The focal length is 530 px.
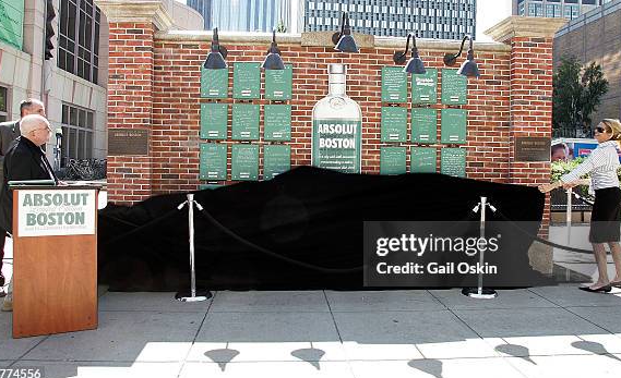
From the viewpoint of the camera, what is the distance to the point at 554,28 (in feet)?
24.8

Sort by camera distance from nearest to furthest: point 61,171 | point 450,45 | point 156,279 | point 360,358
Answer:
point 360,358 → point 156,279 → point 450,45 → point 61,171

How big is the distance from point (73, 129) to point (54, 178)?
100 feet

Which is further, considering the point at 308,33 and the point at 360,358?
the point at 308,33

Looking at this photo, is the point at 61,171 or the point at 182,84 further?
the point at 61,171

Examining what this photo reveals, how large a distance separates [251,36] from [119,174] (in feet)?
8.67

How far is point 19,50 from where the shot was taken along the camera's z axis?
22.8 meters

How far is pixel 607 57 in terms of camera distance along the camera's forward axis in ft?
174

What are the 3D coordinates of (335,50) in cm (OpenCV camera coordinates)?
(35, -196, 743)

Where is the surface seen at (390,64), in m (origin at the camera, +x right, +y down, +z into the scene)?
(1.15, -1.80, 7.59)

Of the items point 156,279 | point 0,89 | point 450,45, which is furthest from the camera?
point 0,89

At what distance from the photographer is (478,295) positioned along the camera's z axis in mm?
6400

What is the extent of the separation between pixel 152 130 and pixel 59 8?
992 inches

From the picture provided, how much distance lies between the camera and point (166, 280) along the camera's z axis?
6.44m

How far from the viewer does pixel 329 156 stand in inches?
294

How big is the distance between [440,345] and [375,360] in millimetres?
716

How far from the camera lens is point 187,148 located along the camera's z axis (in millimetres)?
7388

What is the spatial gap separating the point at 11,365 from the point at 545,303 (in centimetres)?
546

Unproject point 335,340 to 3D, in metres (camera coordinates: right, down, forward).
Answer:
(0.23, 1.38, 4.79)

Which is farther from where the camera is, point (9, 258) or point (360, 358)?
point (9, 258)

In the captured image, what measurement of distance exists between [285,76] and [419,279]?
333 cm

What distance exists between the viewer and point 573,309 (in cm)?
589

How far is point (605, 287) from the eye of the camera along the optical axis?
6668 mm
